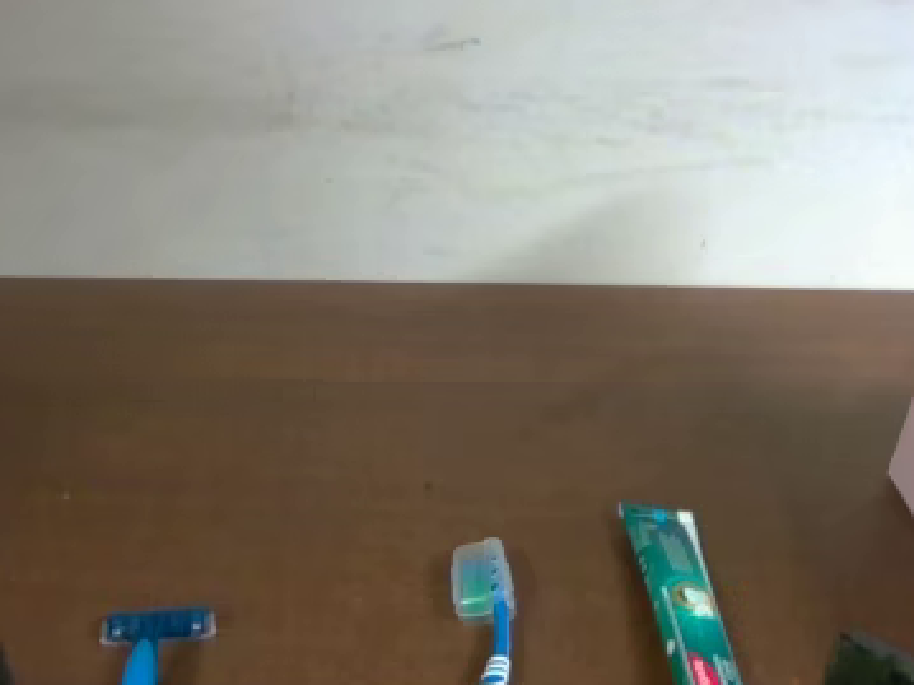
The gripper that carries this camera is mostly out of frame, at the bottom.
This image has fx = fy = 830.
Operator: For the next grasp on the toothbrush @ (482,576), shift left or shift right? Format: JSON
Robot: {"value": "right"}
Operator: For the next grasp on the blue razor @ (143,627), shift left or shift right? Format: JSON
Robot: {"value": "left"}
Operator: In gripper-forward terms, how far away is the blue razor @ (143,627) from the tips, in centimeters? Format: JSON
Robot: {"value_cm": 18.0}
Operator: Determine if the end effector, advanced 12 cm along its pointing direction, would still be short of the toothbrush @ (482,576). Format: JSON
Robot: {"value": true}
